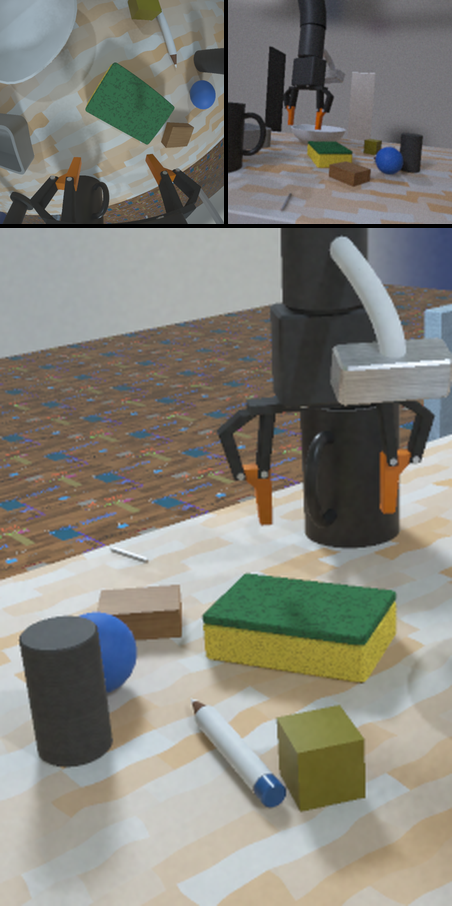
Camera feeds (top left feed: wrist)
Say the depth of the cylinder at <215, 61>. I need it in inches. ~4.7 in.
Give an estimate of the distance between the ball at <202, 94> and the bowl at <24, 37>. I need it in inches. ~11.3 in.
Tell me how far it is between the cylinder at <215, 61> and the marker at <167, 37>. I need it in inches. ~3.2 in.
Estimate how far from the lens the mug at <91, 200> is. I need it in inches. ~6.4 in.
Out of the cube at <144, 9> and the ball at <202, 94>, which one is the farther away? The ball.
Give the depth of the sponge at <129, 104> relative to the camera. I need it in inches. ~5.8 in.
